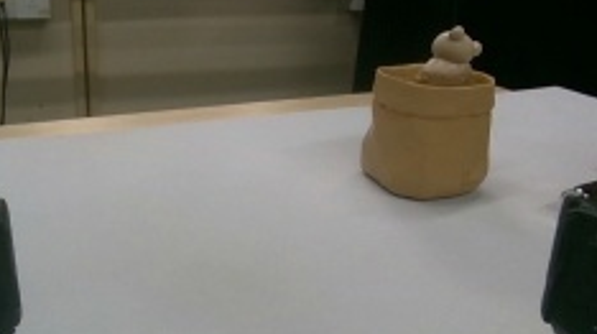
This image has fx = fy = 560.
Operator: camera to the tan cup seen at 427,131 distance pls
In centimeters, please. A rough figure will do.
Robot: 35 centimeters.
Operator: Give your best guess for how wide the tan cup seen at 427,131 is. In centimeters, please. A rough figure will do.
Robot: 8 centimeters.
